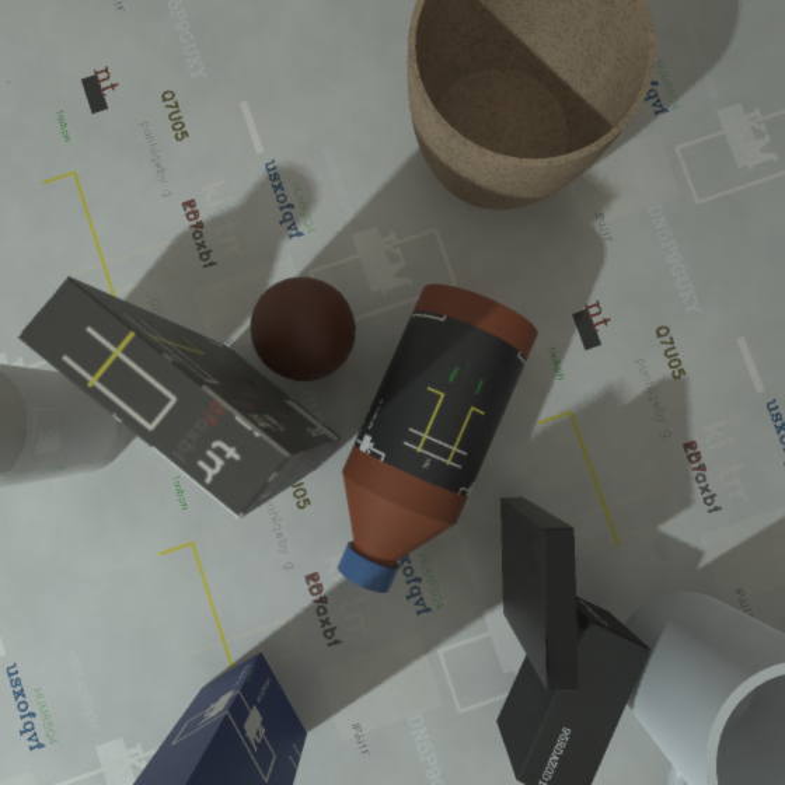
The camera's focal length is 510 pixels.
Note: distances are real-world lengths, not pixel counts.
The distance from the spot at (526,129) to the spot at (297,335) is 0.194 meters.
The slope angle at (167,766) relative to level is 90 degrees.
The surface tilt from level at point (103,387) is 0 degrees.
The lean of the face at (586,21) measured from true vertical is 5 degrees.
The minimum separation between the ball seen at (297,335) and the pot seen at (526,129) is 0.084 meters.
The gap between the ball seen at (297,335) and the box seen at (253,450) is 0.007 meters.
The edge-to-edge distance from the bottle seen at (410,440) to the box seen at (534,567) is 0.024 meters.
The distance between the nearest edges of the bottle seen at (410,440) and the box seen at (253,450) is 0.010 meters.
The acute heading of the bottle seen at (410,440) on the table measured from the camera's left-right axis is 66 degrees.
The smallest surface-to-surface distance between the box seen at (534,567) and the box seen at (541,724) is 0.010 meters.
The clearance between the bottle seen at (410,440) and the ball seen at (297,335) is 0.022 meters.
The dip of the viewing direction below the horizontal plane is 87 degrees.
